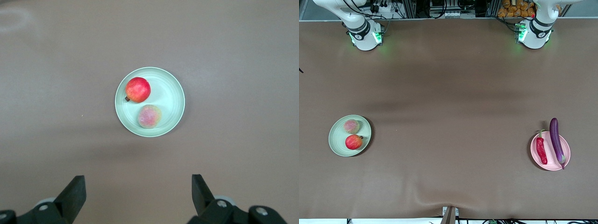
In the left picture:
Edge to edge, the yellow-green blushed fruit at pixel (150,116) spans 6 cm.
The estimated width of the red fruit at pixel (138,89) is 8 cm.
